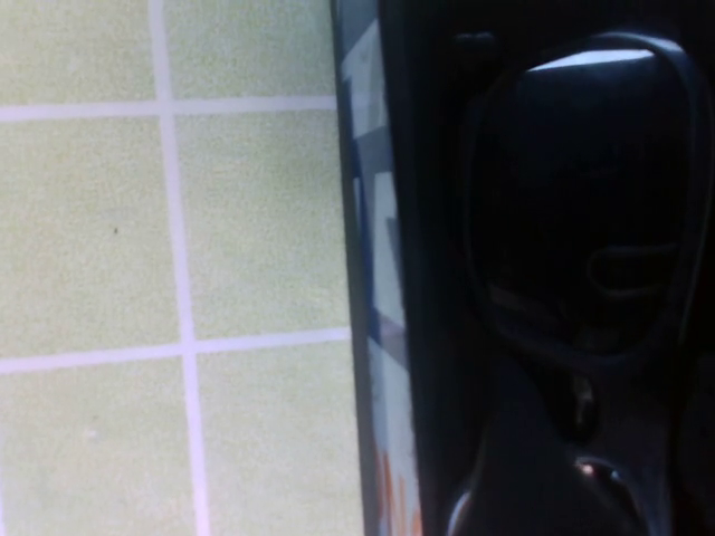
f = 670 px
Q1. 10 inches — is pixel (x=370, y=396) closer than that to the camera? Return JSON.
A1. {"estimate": true}

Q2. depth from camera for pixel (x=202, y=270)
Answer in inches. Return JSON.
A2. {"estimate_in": 5.3}

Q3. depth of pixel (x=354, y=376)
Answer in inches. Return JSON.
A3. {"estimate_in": 5.6}

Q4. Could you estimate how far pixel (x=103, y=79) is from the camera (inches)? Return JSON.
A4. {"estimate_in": 5.0}

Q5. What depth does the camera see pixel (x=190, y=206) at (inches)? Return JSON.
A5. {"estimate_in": 5.2}

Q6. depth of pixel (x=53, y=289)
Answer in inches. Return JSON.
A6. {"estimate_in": 5.1}

